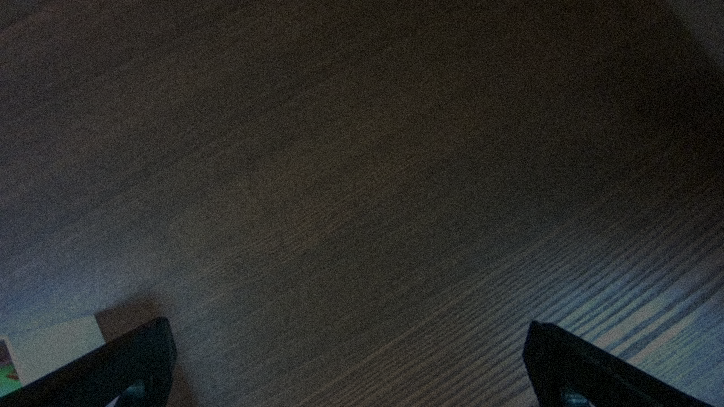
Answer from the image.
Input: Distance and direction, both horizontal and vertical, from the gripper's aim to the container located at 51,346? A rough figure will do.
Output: To point right at the container located at 51,346, I need to shift 25 cm to the left and 16 cm down.
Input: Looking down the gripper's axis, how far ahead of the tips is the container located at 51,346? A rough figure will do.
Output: Depth-wise, along the approach, the container located at 51,346 lies in front of the fingers by 15 cm.
